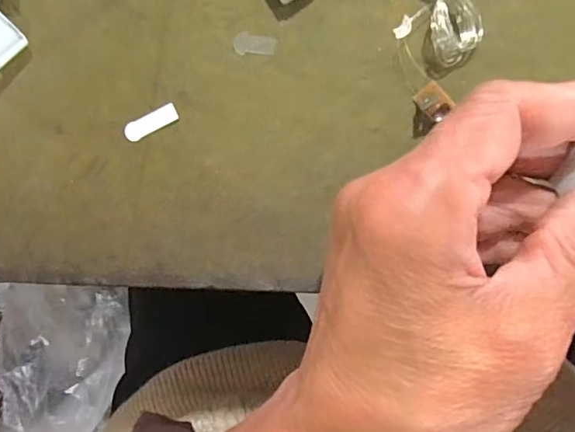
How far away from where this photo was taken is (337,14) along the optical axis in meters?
0.20

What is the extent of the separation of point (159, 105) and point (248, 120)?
3.8 cm

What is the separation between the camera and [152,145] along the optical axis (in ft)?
0.65

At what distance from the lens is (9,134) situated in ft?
0.65

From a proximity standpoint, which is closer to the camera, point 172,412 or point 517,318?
point 517,318

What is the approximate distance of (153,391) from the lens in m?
0.37

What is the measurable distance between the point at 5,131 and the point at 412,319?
7.11 inches

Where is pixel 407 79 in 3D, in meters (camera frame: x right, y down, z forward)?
(0.047, -0.054, 0.195)

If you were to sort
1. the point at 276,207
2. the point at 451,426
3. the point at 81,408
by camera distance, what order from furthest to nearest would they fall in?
the point at 81,408
the point at 276,207
the point at 451,426

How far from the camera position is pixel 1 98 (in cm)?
20.0

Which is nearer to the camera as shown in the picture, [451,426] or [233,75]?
[451,426]

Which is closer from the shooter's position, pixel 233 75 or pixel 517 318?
pixel 517 318

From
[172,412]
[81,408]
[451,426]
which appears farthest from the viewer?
[81,408]

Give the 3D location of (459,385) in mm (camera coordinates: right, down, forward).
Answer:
(43, 42, 124)

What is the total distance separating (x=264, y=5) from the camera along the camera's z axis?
0.20 meters

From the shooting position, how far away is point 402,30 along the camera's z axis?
197 millimetres

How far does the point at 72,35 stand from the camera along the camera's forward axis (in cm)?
19.8

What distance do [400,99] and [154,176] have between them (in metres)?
0.10

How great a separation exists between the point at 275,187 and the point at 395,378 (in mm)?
94

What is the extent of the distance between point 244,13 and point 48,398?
0.64 metres

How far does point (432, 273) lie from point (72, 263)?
0.480 ft

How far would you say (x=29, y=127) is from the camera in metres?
0.20

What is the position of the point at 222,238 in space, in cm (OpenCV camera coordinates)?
(-2.7, 0.9, 19.6)
